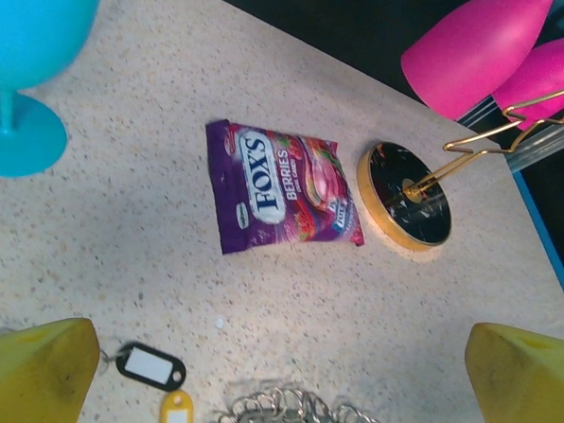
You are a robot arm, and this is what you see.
* **further back: the yellow tag near (175, 414) or point (231, 45):** point (231, 45)
* **point (414, 36) vs the black tag near (150, 365) nearer:** black tag near (150, 365)
* **point (208, 361) or point (208, 78) nearer camera:** point (208, 361)
* **farther-by point (278, 6) vs point (276, 328) (inches):** 7.3
* **sensor-to-point (552, 63) distance (inches):** 16.0
* **3D distance between the black tag near (150, 365) and point (278, 6) (inches):** 18.5
